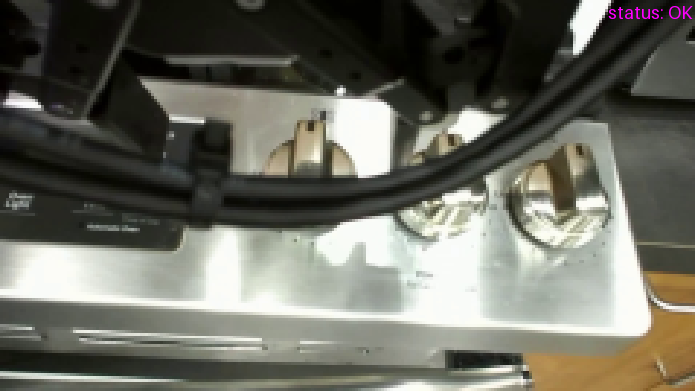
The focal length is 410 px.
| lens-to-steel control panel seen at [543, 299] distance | 21.7 centimeters |
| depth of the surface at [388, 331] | 21.2 centimeters |
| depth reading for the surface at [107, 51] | 8.7 centimeters |
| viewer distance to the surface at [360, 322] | 20.7 centimeters |
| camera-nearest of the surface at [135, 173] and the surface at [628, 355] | The surface at [135, 173] |
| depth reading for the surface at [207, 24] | 8.7 centimeters |
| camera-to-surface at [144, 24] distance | 8.8 centimeters |
